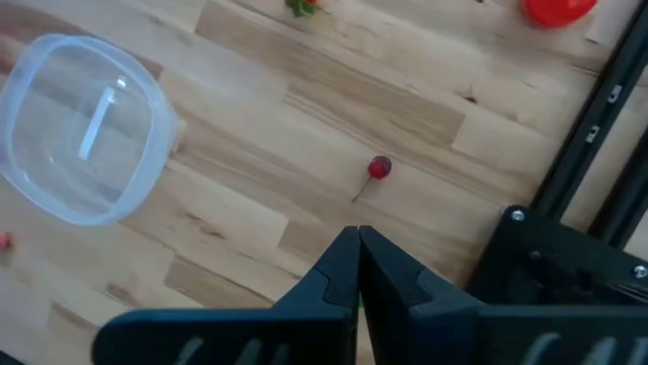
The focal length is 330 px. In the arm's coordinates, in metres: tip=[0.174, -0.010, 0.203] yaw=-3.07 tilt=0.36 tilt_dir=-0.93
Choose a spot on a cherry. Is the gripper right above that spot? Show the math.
Cherry: pixel (378, 168)
Where the gripper would land: (384, 190)
Offset right in the image ≈ -0.005 m
Offset up in the image ≈ 0.021 m
Image right, in the arm's axes = (cos(yaw), sin(yaw)) = (cos(-3.07), sin(-3.07)) = (-0.997, -0.072)
Image up, in the arm's axes = (-sin(yaw), cos(yaw)) = (0.072, -0.997)
Move = offset right × image right + offset up × image up = -0.005 × (-0.997, -0.072) + 0.021 × (0.072, -0.997) = (0.006, -0.021) m
Target = tip + move = (0.174, -0.010) + (0.006, -0.021) = (0.180, -0.031) m
Distance to move = √(0.006² + (-0.021)²) = 0.022 m
Lined up (within 0.02 m)? 0.022 ≥ 0.02, so no
